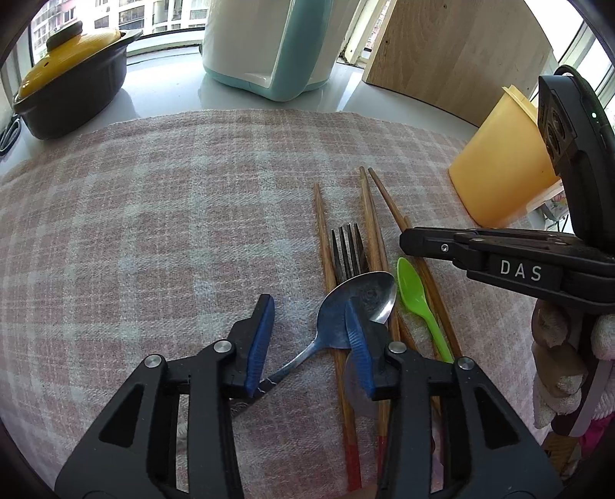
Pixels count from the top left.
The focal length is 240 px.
Q1. Let me know whether the surface at 499,214 is farther from the camera than 40 centimeters.
A1. no

Q2. How far does the surface at 130,134 lie from the point of view of this shot? Round it.
A2. 15 centimeters

Q3. Please tell me the depth of the surface at 239,438 as seen from the camera. Round it.
A3. 9 centimeters

Q4. the surface at 348,91 or the surface at 191,164 nearer to camera
A4. the surface at 191,164

Q5. What is the depth value of the surface at 393,174? Round it.
A5. 21 centimeters

Q6. Say the depth of the surface at 310,126. Round it.
A6. 20 centimeters

Q7. Distance from the surface at 310,126 to the surface at 499,214? Round it.
A7. 22 centimeters

